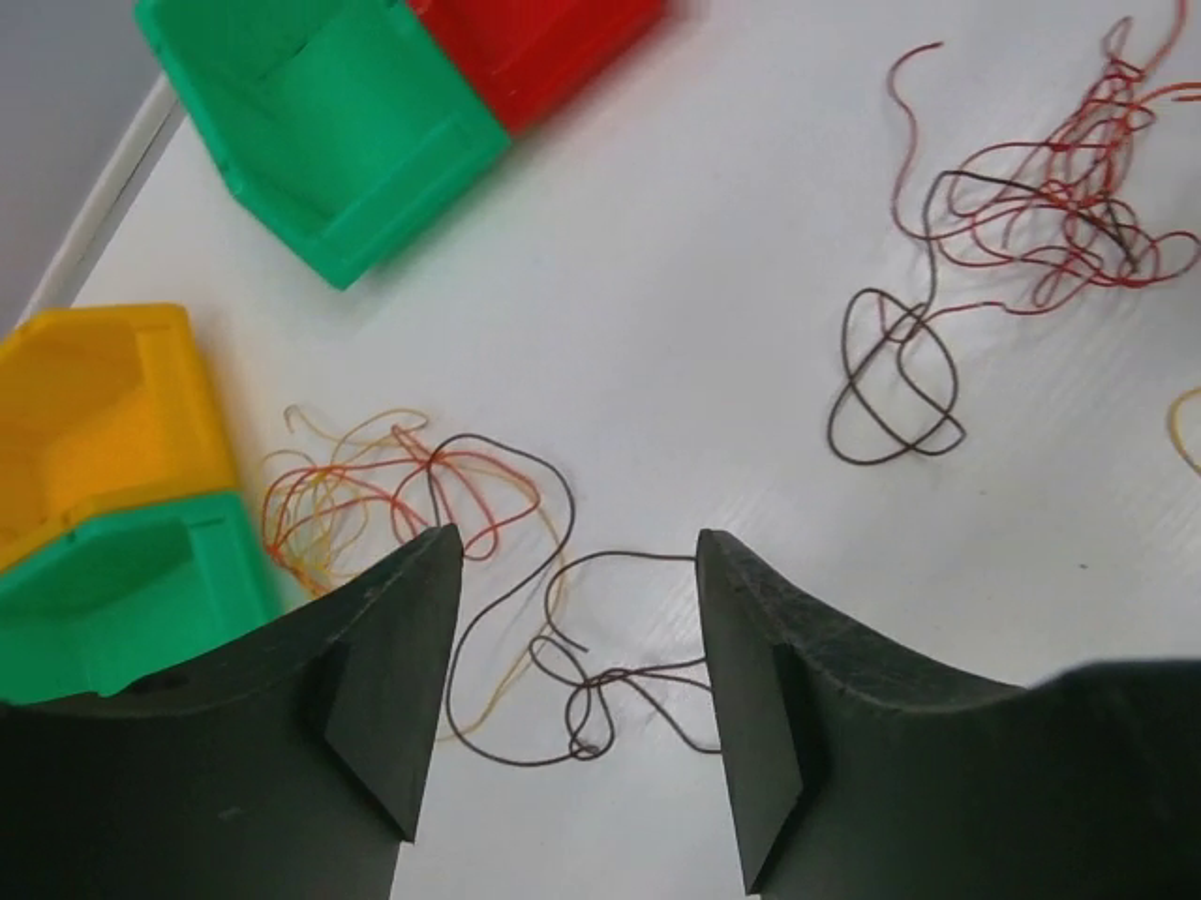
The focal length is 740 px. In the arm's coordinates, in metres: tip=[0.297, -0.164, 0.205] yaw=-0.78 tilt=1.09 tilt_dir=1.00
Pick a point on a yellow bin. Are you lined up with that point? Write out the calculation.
Yellow bin: at (109, 417)
Spot straight below the gripper: (749, 560)
Offset right in the picture ~ -0.401 m
Offset up in the picture ~ 0.094 m
Picture right, in the arm's axes = (cos(yaw), sin(yaw)) = (cos(-0.78), sin(-0.78)) = (0.711, -0.703)
Picture up, in the arm's axes = (-sin(yaw), cos(yaw)) = (0.703, 0.711)
Move = offset right * picture right + offset up * picture up = -0.401 * (0.711, -0.703) + 0.094 * (0.703, 0.711) = (-0.219, 0.349) m
New position = tip + move = (0.297, -0.164) + (-0.219, 0.349) = (0.078, 0.185) m
Length of the move = sqrt((-0.219)**2 + 0.349**2) = 0.412 m
Lined up (within 0.02 m)? 0.412 >= 0.02, so no
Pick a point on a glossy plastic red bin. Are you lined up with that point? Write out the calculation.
Glossy plastic red bin: at (528, 55)
Spot straight below the gripper: (749, 560)
Offset right in the picture ~ -0.084 m
Offset up in the picture ~ 0.233 m
Picture right, in the arm's axes = (cos(yaw), sin(yaw)) = (cos(-0.78), sin(-0.78)) = (0.711, -0.703)
Picture up, in the arm's axes = (-sin(yaw), cos(yaw)) = (0.703, 0.711)
Move = offset right * picture right + offset up * picture up = -0.084 * (0.711, -0.703) + 0.233 * (0.703, 0.711) = (0.104, 0.225) m
New position = tip + move = (0.297, -0.164) + (0.104, 0.225) = (0.401, 0.061) m
Length of the move = sqrt(0.104**2 + 0.225**2) = 0.248 m
Lined up (within 0.02 m)? 0.248 >= 0.02, so no
